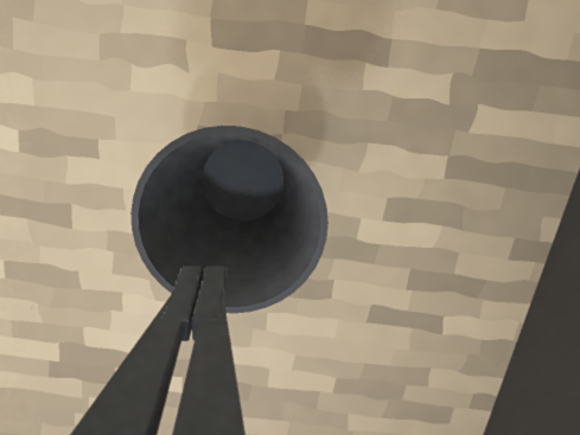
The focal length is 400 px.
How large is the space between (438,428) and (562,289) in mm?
135

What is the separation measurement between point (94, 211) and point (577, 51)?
291 millimetres

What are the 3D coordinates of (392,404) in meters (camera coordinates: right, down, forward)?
(0.073, 0.135, 0.296)

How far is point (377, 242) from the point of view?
0.26 metres

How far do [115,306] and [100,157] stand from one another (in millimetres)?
102

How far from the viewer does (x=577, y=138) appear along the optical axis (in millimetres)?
245

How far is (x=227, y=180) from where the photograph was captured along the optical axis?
23.7 centimetres

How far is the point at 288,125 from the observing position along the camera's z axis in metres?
0.23

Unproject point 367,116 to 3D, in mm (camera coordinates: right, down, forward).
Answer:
(44, -58, 235)

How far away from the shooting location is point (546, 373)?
0.837ft

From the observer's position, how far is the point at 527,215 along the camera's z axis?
0.844ft

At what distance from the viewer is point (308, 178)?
0.504 ft

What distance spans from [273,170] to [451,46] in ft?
0.39

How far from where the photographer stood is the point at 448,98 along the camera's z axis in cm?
23.4

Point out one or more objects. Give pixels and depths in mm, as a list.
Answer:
- cup (231, 213): 244 mm
